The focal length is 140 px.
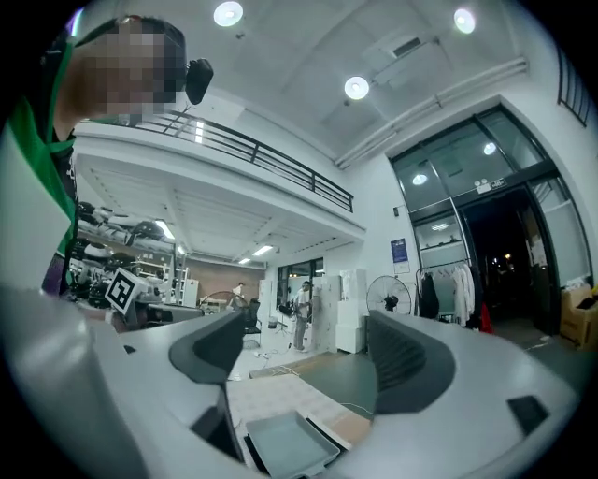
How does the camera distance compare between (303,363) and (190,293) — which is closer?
(303,363)

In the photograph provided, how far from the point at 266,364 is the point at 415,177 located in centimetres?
539.6

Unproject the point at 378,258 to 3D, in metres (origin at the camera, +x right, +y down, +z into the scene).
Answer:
(1.691, 0.351, 2.909)

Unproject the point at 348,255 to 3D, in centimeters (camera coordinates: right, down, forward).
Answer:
(119.9, 34.5, 362.3)

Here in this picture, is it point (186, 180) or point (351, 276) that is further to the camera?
point (351, 276)

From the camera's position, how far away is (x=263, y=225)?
10.726 feet

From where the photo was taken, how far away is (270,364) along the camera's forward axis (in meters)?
2.27

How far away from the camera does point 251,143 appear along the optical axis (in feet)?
7.84

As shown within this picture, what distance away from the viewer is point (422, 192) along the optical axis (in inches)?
103.42

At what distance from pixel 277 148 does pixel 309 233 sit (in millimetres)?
2225

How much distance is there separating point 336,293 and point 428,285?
1897 mm

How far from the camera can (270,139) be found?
275.5 cm

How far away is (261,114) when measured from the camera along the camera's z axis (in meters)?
2.74

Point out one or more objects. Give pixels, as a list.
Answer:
- pan (288, 445)

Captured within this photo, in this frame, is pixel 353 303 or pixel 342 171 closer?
pixel 353 303

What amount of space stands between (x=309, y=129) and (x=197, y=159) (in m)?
3.39

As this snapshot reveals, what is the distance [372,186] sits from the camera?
3.40 metres

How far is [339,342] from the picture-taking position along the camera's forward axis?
263.5 centimetres
